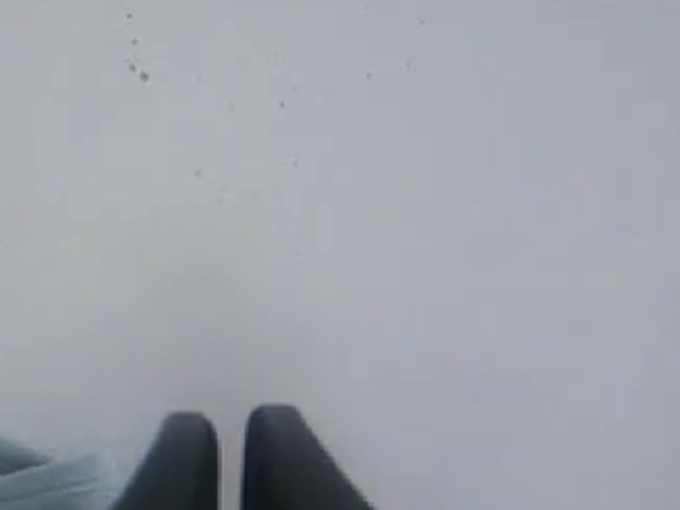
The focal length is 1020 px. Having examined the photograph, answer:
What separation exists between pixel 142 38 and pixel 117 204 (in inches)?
4.13

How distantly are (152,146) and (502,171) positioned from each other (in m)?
0.236

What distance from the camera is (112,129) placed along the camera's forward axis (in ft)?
2.048

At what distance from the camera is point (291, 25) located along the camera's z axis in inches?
25.05

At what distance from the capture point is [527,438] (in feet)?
2.514

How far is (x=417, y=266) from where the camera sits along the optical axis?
708 mm

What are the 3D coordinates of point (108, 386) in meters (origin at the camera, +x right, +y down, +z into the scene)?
(-0.154, 0.088, 0.669)

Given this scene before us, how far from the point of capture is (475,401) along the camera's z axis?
2.457 feet

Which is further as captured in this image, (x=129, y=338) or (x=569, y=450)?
(x=569, y=450)

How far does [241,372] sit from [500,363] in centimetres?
18.7

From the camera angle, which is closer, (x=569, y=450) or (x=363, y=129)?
(x=363, y=129)

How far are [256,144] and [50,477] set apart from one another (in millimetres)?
252

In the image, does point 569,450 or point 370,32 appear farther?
point 569,450

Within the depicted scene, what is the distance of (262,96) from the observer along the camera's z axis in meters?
0.645

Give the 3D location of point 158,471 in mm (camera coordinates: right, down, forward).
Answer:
(-18, 22, 101)

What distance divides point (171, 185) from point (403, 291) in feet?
0.587

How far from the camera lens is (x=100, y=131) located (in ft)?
2.042

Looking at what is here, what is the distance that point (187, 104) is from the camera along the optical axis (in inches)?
24.93

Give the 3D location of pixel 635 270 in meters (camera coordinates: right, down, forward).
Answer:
(0.205, 0.011, 0.747)

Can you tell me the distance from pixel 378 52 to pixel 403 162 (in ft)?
0.246

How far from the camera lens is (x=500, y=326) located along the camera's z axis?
73.6 cm
